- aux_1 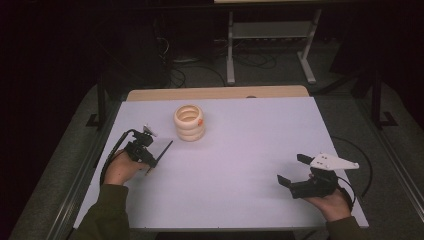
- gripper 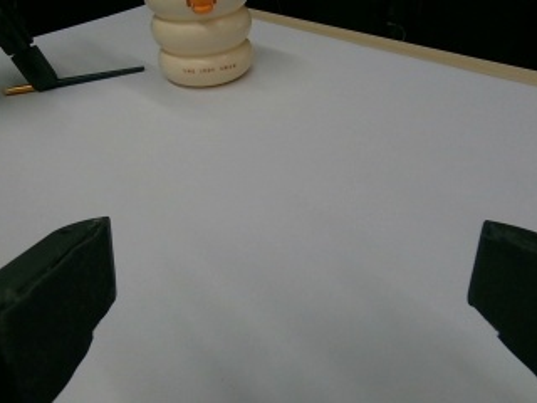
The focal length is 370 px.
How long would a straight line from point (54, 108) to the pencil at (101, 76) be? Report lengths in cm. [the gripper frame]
~7.0 cm
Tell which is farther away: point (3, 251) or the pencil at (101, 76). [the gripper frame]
the pencil at (101, 76)
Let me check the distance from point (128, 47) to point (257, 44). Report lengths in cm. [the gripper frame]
~17.3 cm
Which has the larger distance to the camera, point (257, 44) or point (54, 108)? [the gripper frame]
point (257, 44)
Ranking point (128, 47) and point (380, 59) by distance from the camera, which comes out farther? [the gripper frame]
point (128, 47)
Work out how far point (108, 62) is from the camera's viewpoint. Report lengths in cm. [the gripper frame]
~44.0 cm
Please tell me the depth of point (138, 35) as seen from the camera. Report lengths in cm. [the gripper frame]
~50.8 cm
